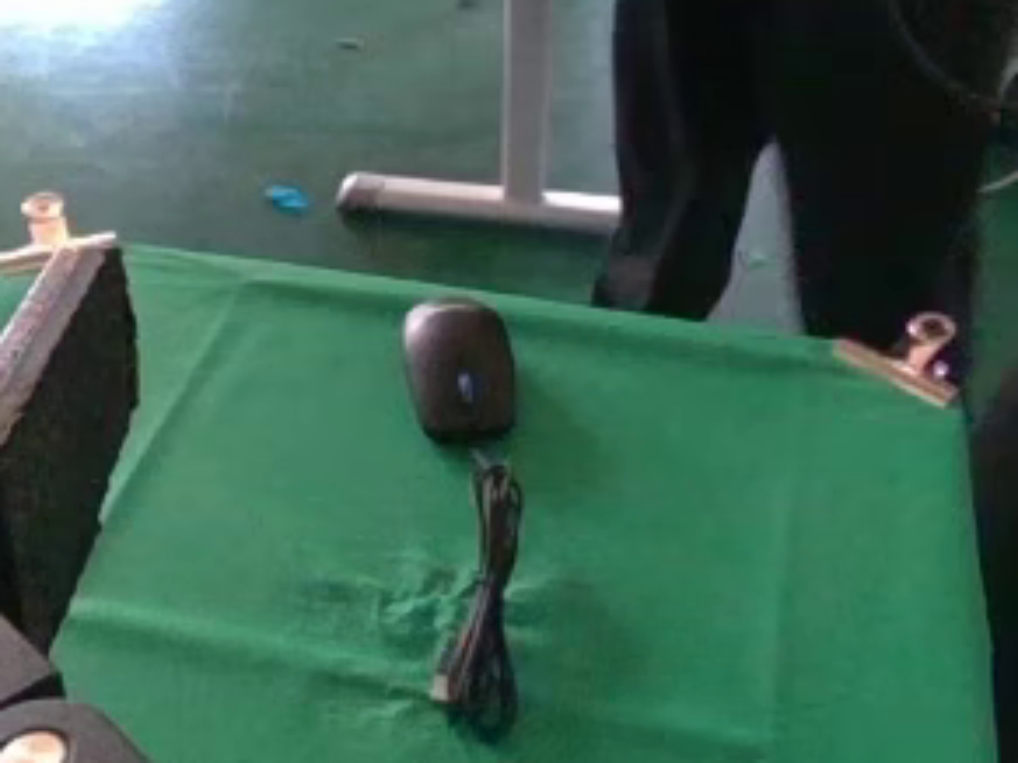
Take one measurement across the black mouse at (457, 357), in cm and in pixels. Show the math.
Physical size: about 8.2 cm
Opposite edges: (452, 298), (465, 441)
Size in pixels = sqrt((465 - 452)^2 + (441 - 298)^2) = 144 px
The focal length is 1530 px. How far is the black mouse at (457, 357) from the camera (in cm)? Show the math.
Distance from the camera = focal length * physical size / size in pixels = 1530 * 8.2 / 144 = 87.1 cm
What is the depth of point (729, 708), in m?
0.678
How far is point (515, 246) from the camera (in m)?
2.229
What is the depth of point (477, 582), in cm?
71.7
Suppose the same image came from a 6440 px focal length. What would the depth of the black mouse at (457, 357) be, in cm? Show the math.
Distance from the camera = focal length * physical size / size in pixels = 6440 * 8.2 / 144 = 366.7 cm
